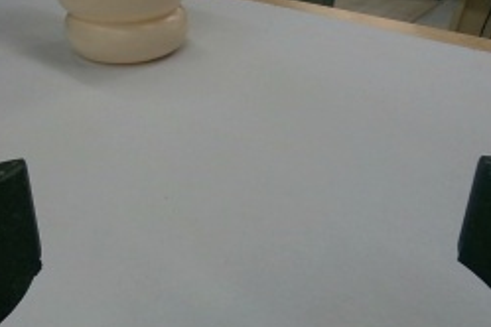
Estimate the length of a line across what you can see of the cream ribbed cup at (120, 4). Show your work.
True size ≈ 9.0 cm
Edges: (62, 4), (182, 4)
Apparent size = 182 − 62 = 120 px
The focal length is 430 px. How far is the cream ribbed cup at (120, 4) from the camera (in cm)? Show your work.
Depth = focal length × true size / apparent size = 430 × 9.0 / 120 = 32.2 cm
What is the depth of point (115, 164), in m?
0.237
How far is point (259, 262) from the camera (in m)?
0.181
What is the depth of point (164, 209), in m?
0.208
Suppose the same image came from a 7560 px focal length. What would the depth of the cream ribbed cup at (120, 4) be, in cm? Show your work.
Depth = focal length × true size / apparent size = 7560 × 9.0 / 120 = 567.0 cm
